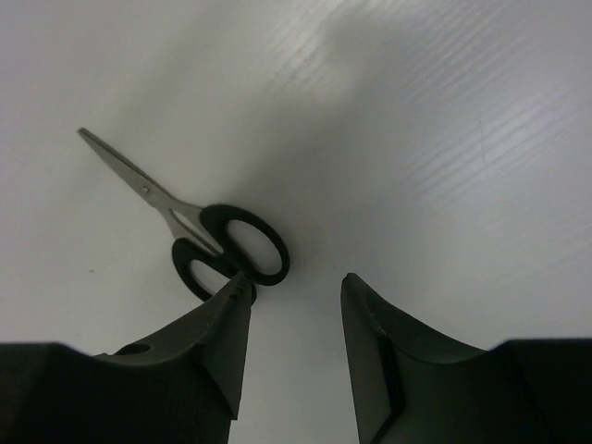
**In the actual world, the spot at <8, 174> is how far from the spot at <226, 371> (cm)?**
16.5

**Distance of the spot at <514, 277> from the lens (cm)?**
16.6

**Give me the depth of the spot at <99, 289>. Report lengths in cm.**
20.6

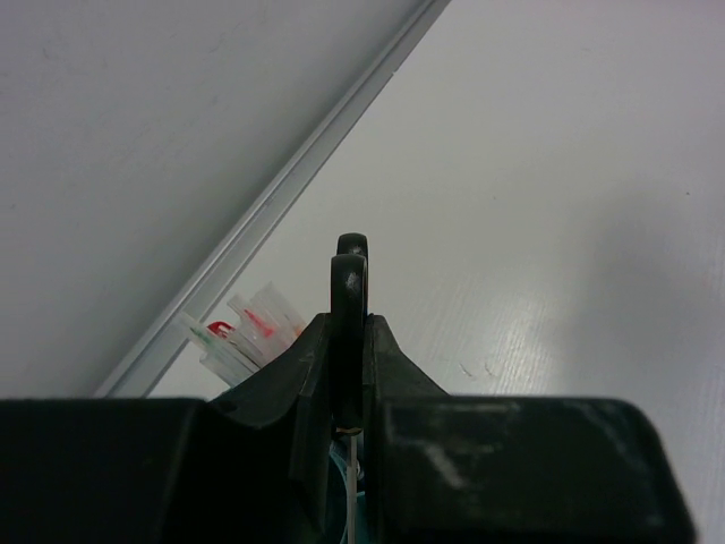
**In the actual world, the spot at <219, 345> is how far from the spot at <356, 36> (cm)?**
52.3

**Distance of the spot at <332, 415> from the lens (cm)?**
12.5

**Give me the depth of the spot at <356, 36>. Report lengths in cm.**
58.7

